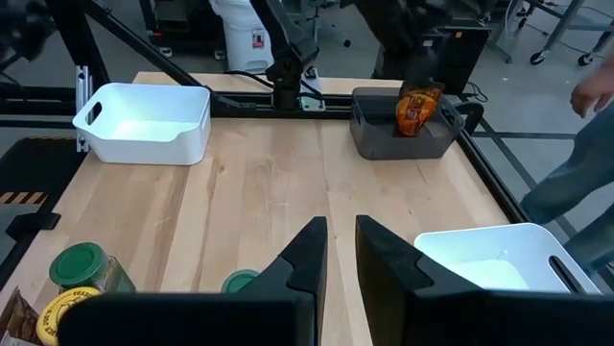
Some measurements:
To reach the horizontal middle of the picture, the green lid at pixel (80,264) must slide right.
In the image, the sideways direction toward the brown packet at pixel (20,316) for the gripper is left.
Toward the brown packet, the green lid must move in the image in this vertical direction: down.
